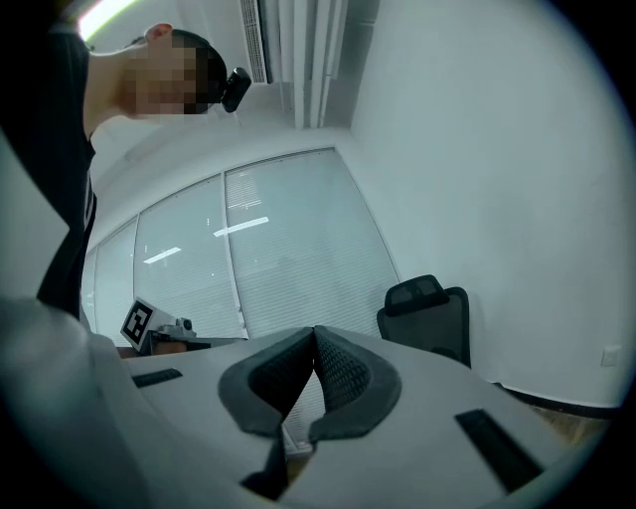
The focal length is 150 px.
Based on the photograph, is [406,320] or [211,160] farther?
[211,160]

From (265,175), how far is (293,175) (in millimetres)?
247

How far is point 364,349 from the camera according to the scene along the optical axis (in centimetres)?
7.1

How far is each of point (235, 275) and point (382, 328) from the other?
101.0cm

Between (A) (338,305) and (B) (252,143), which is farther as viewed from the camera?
(B) (252,143)

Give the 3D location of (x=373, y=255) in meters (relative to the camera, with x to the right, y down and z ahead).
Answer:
(0.403, 0.035, 1.040)

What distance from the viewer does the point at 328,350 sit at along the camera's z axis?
0.275 ft

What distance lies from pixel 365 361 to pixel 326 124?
208.5cm

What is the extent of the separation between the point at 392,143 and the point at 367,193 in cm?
45.7

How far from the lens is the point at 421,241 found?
0.994 m

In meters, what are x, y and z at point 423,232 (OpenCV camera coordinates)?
(0.777, -0.138, 0.956)

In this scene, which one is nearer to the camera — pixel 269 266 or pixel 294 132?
pixel 269 266

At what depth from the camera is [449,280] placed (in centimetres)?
77.1

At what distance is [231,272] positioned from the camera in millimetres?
931

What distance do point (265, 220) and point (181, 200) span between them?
3.092 ft

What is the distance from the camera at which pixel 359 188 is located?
1.201 metres

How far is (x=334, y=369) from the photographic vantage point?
75 millimetres

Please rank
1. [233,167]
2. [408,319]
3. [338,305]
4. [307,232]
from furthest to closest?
[233,167], [307,232], [338,305], [408,319]

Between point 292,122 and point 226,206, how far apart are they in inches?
50.66

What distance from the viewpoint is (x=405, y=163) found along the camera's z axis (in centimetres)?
91.1

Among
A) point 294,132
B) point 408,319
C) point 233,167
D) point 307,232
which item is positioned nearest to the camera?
point 408,319

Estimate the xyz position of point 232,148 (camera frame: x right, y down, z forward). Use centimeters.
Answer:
(-90.6, -109.4, 129.5)

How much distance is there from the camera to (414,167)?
84.4 centimetres
